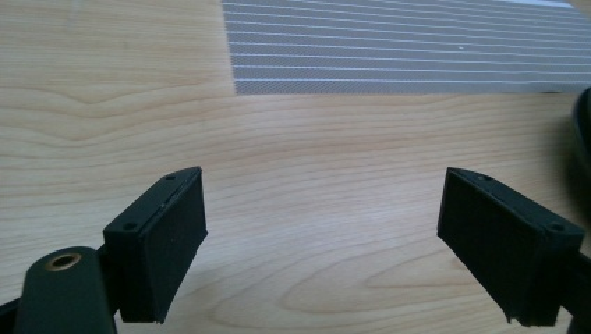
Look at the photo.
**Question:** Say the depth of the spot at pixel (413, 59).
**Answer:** Close to 0.246 m.

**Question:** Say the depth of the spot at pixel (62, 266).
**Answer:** Close to 0.061 m.

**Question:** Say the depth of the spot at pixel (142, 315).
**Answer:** Close to 0.067 m.

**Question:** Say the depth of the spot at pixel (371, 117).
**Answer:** Close to 0.198 m.

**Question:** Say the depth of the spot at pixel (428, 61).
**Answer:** Close to 0.249 m.

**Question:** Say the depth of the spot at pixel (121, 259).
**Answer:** Close to 0.064 m.

